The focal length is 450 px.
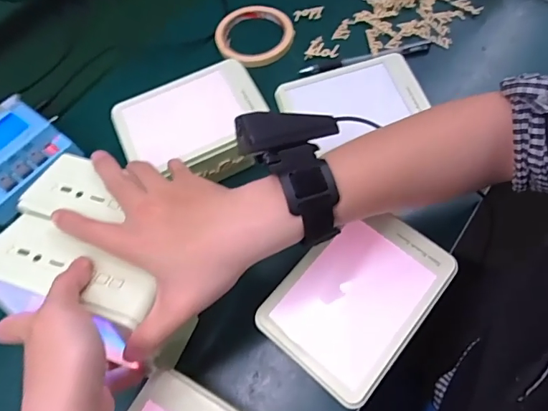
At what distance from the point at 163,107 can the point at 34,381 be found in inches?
10.86

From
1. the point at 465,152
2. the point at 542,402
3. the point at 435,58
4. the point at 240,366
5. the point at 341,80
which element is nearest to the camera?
the point at 542,402

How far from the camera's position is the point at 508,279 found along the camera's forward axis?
23.32 inches

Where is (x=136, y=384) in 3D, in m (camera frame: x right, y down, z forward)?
(-0.099, 0.131, 0.362)

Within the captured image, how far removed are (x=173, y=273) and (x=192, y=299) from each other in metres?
0.021

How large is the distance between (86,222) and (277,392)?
0.199m

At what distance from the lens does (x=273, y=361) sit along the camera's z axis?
1.294ft

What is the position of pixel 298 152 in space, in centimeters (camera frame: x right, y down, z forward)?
(1.8, -3.7, 31.1)

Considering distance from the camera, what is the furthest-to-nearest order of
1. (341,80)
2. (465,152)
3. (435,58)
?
(435,58), (341,80), (465,152)

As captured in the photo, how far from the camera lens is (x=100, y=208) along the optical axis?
35.8 centimetres

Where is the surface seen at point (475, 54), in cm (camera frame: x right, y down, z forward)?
(24.8, -18.6, 51.6)

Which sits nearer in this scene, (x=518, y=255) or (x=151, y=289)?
(x=151, y=289)

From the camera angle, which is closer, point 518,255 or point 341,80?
point 341,80

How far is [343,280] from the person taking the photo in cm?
36.5

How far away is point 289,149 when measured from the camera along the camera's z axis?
31.0cm

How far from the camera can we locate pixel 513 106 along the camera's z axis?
299 millimetres

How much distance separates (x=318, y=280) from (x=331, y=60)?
0.920 ft

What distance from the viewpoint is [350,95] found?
1.477 ft

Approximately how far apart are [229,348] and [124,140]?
8.61 inches

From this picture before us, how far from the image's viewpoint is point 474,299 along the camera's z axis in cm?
61.8

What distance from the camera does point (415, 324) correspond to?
0.343 meters

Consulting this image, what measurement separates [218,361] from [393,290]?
0.550ft
